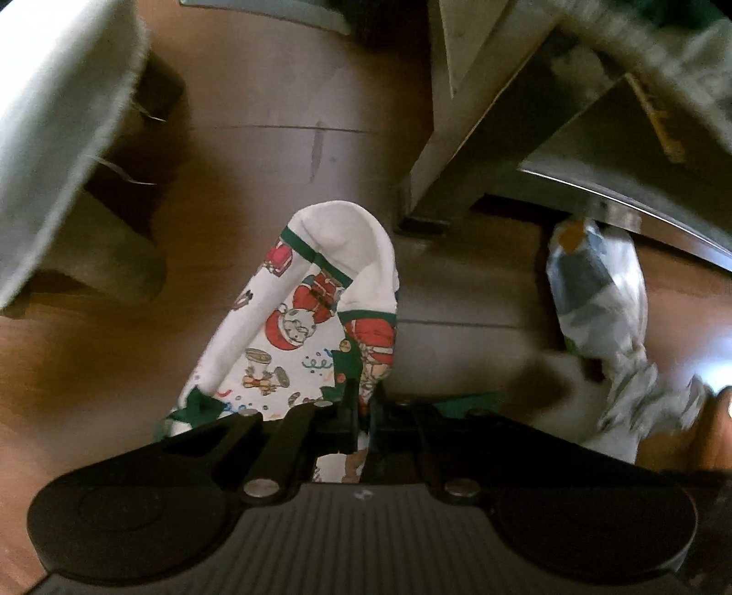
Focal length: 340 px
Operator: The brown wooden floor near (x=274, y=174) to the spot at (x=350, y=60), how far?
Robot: Approx. 129 mm
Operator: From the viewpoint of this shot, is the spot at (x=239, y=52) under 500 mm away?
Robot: Yes
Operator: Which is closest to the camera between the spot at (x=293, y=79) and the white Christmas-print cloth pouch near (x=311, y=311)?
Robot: The white Christmas-print cloth pouch near (x=311, y=311)
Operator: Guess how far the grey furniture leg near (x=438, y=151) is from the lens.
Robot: Approx. 149 mm
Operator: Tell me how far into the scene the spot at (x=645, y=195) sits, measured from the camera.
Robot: Approx. 145 mm
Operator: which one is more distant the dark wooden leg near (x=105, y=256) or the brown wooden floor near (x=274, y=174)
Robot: The brown wooden floor
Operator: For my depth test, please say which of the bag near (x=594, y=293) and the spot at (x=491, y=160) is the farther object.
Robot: The bag near (x=594, y=293)
